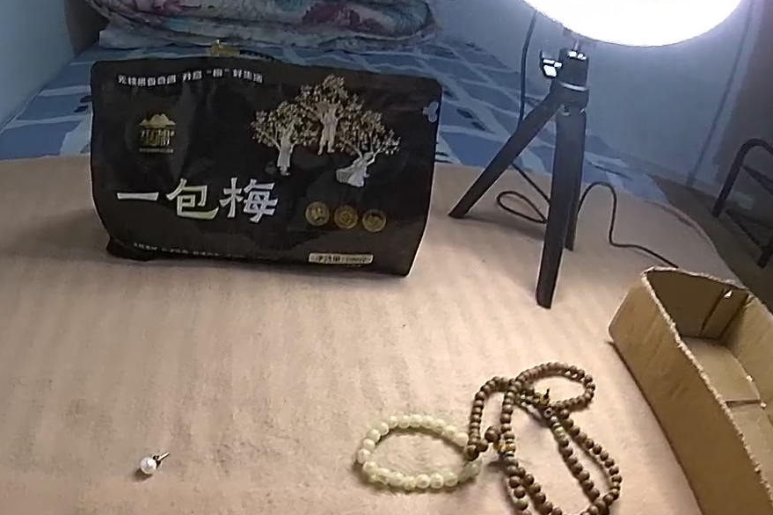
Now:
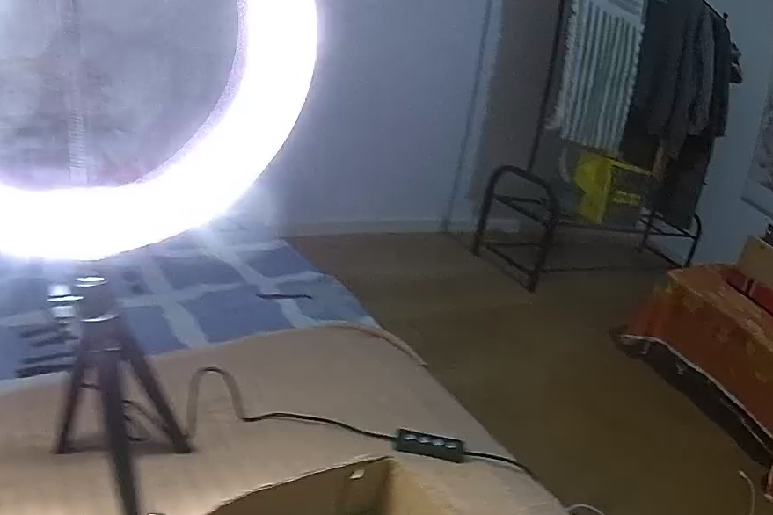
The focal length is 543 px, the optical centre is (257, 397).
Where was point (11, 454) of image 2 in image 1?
hidden
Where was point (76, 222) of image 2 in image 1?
[588, 3]
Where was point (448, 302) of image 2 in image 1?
hidden
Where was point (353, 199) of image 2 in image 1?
[617, 129]
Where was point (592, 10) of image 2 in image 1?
out of view
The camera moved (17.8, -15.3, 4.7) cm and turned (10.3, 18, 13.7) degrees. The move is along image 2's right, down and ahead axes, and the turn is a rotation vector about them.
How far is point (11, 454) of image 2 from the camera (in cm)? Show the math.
In image 1: hidden, so can't triangulate
Depth: about 45.8 cm
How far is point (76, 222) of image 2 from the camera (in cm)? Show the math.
In image 1: (588, 3)
Lens distortion: too large to triangulate
Depth: about 29.7 cm
